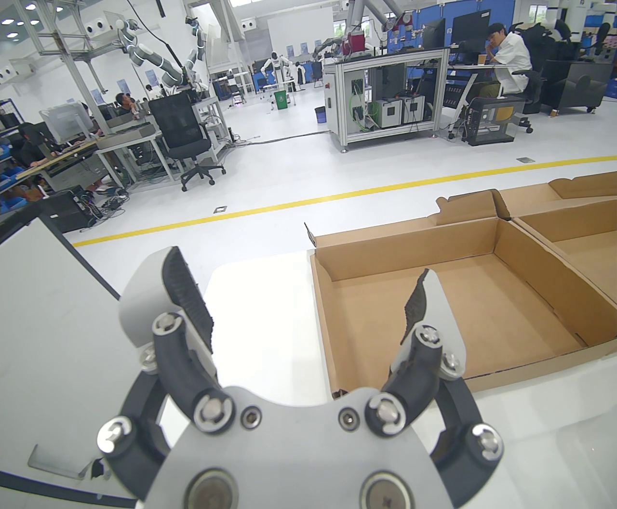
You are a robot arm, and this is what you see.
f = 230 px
* **shallower of pixel (178, 156) and pixel (247, 20):** Pixel (178, 156).
* **pixel (384, 306) vs pixel (100, 80) farther:** Pixel (100, 80).
* **depth offset pixel (237, 193) relative to pixel (76, 455):** 2.19 m.
* **estimated depth of pixel (269, 45):** 5.35 m.
* **range pixel (269, 45) to pixel (100, 80):** 3.82 m.
* **true distance pixel (384, 306) to pixel (76, 455):** 0.60 m.
